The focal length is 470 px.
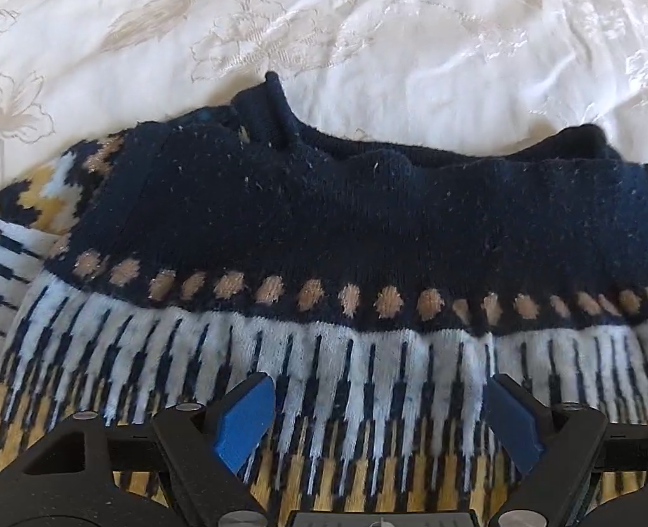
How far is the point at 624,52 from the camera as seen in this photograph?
24.6cm

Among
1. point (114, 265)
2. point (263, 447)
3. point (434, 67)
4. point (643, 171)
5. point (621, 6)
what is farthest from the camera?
point (621, 6)

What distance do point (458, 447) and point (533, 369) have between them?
0.040 m

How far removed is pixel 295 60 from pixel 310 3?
0.048 m

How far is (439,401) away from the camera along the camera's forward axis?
0.153m

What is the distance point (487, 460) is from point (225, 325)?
0.103 metres

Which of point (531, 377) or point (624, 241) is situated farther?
point (624, 241)

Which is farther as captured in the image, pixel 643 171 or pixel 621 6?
pixel 621 6

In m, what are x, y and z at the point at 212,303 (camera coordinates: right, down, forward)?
(-0.040, 0.014, 0.164)

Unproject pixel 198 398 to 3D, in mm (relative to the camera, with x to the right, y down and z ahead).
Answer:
(-44, 46, 155)

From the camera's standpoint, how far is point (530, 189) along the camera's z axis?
19.5 centimetres

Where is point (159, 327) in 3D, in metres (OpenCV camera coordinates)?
(-0.060, 0.023, 0.163)

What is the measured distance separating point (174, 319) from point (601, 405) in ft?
0.539

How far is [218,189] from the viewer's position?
18.5 centimetres

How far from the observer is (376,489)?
144 mm

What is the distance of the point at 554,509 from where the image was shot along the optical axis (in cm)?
5.8

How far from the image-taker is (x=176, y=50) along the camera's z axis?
0.736ft

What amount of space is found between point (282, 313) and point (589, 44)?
253 millimetres

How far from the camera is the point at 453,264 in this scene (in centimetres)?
17.7

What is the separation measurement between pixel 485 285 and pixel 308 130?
0.105 m

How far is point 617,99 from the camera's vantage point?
9.02 inches

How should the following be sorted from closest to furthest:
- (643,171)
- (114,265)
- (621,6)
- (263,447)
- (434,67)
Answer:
1. (263,447)
2. (114,265)
3. (643,171)
4. (434,67)
5. (621,6)

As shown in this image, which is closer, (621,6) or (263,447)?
(263,447)
